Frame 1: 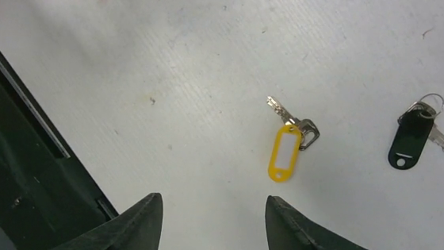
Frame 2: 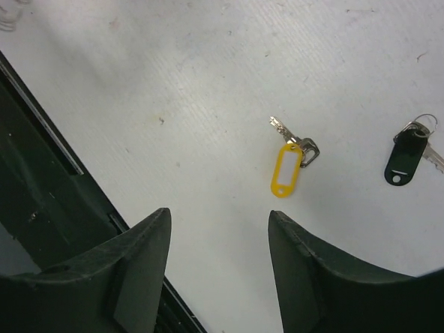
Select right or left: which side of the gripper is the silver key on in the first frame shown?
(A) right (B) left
(A)
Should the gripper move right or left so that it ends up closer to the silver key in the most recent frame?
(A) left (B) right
(B)
